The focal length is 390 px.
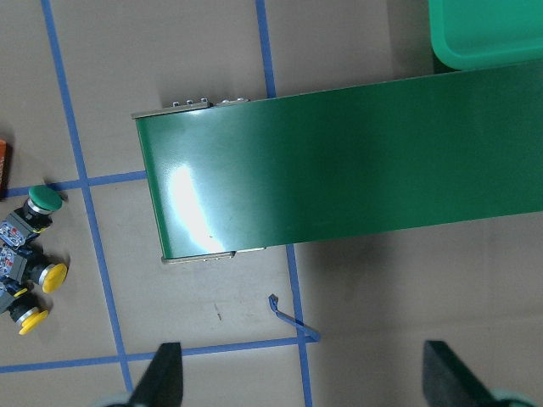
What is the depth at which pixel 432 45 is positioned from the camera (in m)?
0.408

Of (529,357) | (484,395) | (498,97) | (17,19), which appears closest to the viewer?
(484,395)

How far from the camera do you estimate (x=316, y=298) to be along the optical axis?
0.499 meters

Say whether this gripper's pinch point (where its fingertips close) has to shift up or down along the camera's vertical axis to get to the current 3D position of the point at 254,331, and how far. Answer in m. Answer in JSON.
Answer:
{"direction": "down", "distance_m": 0.109}

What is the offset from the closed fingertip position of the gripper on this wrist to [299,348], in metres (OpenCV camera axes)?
(0.019, 0.132, 0.353)

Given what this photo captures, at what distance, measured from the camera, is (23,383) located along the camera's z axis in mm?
537

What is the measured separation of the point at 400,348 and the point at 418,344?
2.4cm

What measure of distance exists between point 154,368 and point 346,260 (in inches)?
15.21

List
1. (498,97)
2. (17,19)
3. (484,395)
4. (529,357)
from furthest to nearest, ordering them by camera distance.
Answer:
(529,357) > (17,19) > (498,97) > (484,395)

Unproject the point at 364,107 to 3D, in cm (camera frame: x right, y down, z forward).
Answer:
(8.6, -9.3, 38.0)

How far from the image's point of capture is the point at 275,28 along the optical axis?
0.439m

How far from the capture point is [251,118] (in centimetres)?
38.6

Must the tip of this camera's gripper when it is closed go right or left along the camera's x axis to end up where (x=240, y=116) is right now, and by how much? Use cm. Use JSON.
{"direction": "left", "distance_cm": 4.6}

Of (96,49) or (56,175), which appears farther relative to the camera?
(56,175)

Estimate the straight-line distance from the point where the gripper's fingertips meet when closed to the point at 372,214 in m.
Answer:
0.260

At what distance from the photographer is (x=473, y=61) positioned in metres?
0.410

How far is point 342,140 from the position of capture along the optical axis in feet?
1.271

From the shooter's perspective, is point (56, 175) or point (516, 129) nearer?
point (516, 129)

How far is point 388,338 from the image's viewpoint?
0.507m

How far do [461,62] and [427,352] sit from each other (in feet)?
1.191

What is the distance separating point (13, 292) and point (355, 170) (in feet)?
1.432

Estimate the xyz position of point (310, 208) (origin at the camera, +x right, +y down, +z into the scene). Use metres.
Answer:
(0.036, 0.005, 0.402)

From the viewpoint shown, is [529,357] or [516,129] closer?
[516,129]

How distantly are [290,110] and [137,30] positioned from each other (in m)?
0.210

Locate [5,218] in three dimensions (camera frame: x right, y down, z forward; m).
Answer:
(-0.319, 0.018, 0.462)

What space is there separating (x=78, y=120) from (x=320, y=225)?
0.311 m

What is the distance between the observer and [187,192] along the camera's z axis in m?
0.404
